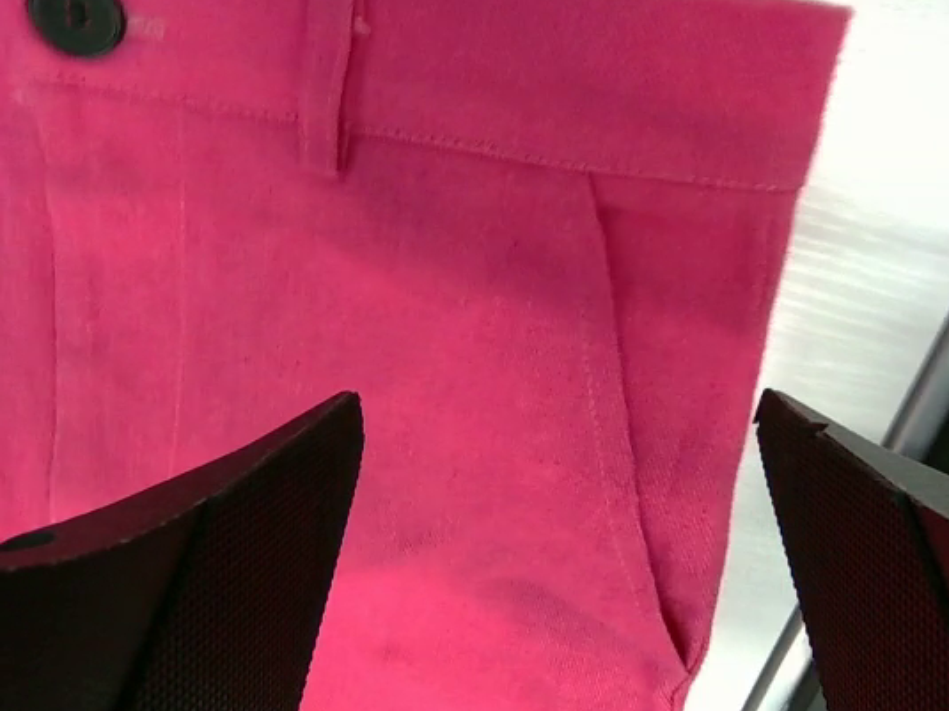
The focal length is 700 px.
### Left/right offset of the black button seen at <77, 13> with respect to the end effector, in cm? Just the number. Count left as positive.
11.7

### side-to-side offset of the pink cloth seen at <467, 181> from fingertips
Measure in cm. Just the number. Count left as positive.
2.3

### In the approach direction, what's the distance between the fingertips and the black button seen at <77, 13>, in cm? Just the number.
8.5

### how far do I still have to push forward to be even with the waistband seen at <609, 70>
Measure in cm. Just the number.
7.4

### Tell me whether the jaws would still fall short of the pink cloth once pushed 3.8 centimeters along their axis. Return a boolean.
True

